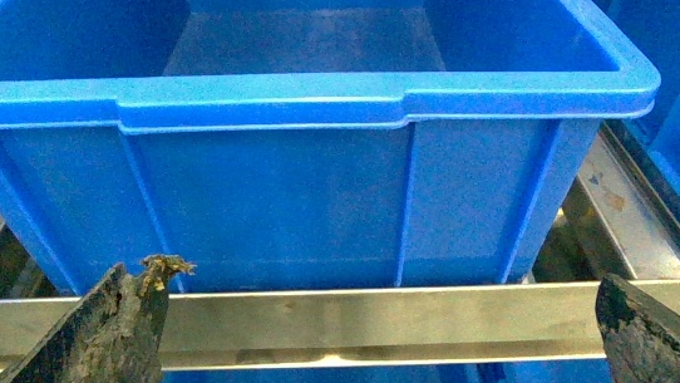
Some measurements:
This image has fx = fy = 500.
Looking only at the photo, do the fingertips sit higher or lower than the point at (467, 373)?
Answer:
higher
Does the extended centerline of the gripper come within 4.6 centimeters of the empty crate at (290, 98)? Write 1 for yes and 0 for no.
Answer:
1
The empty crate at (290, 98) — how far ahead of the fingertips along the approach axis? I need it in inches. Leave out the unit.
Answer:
4.5
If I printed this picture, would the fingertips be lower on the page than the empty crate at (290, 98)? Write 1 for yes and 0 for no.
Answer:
1
